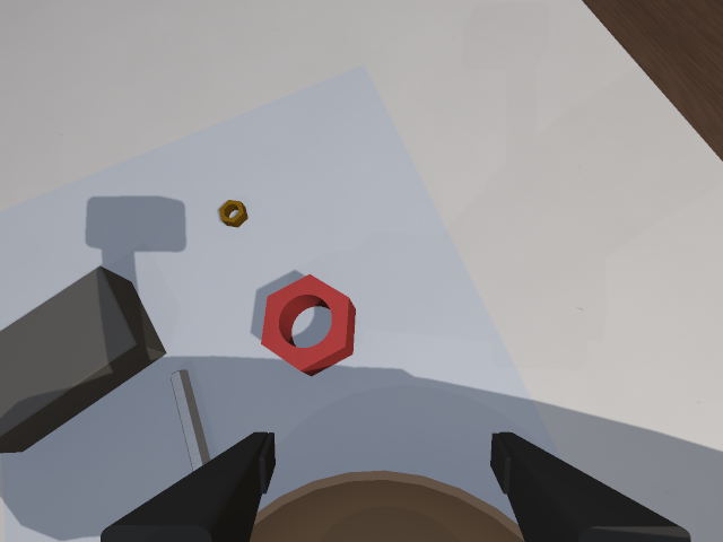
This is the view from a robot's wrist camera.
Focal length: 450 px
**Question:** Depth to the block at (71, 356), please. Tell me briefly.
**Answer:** Maybe 8.0 inches.

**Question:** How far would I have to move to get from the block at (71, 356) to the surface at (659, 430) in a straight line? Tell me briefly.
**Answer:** About 10.1 inches.

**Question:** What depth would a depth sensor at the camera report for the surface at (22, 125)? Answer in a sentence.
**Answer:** That's 11.7 inches.

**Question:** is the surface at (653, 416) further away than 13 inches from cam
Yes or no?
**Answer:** no

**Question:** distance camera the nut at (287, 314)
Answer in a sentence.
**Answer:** I'd estimate 8.3 inches.

